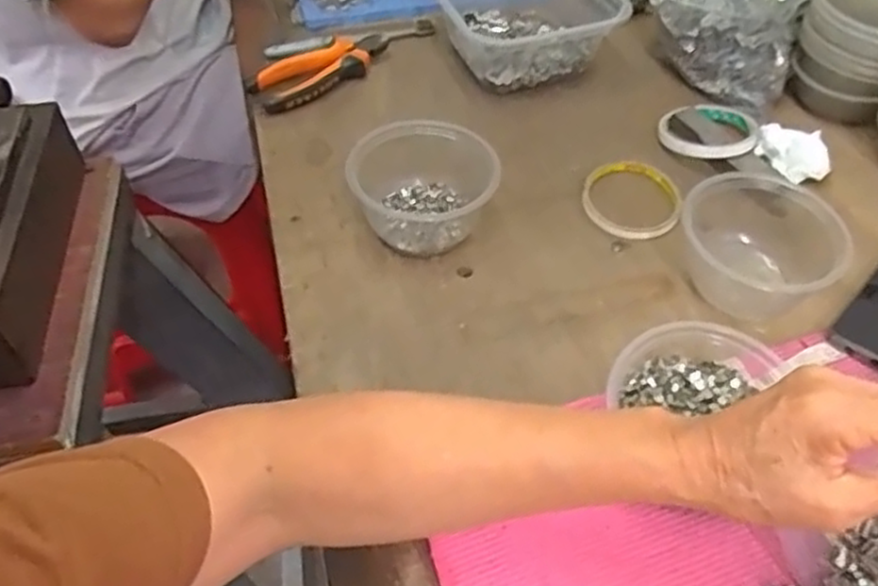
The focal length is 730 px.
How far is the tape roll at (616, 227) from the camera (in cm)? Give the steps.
Edges: (580, 199), (681, 199)
Actual span ≈ 8.5 cm
Span in pixels = 681 - 580 = 101 px
Depth = focal length * actual span / span in pixels = 730 * 8.5 / 101 = 61.4 cm
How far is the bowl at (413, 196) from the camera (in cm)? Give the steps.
Edges: (345, 179), (501, 179)
Actual span ≈ 12.3 cm
Span in pixels = 501 - 345 = 156 px
Depth = focal length * actual span / span in pixels = 730 * 12.3 / 156 = 57.6 cm
